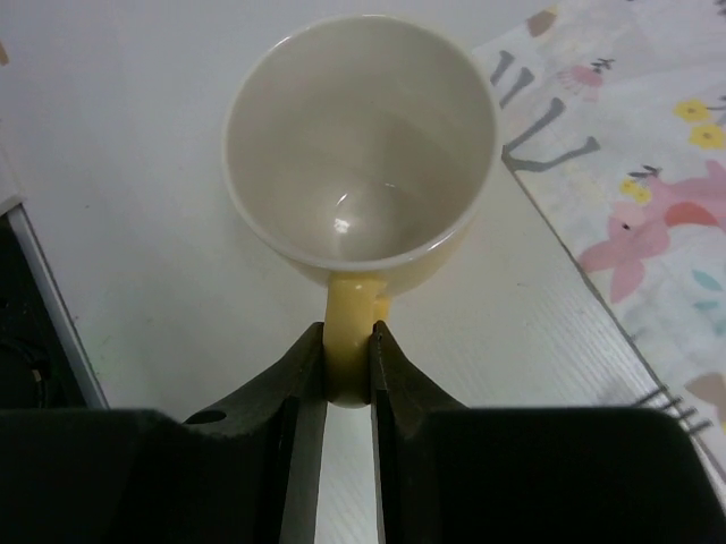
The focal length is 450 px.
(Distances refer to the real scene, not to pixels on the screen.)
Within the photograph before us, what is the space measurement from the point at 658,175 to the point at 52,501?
24.5 centimetres

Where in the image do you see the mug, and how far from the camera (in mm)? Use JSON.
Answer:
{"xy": [361, 136], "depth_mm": 178}

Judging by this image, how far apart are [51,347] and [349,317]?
0.648ft

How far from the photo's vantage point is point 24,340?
0.236 meters

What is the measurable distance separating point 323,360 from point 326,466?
0.113 meters

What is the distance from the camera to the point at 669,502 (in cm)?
2.9

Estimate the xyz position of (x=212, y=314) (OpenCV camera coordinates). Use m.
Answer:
(-0.080, 0.021, 0.234)

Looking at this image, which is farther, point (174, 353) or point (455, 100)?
point (174, 353)

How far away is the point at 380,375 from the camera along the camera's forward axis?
0.319 ft

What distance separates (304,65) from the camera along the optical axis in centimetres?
14.5

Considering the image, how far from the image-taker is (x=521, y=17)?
0.765 ft

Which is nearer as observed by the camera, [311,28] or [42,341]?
[311,28]

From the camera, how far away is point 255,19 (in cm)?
26.1

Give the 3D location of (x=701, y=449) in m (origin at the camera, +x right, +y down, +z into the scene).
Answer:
(0.142, 0.073, 0.186)

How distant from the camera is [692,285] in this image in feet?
0.647

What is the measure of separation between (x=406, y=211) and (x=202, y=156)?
125 mm

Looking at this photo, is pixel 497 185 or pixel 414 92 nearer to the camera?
pixel 414 92

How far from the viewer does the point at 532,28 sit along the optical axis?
0.231m
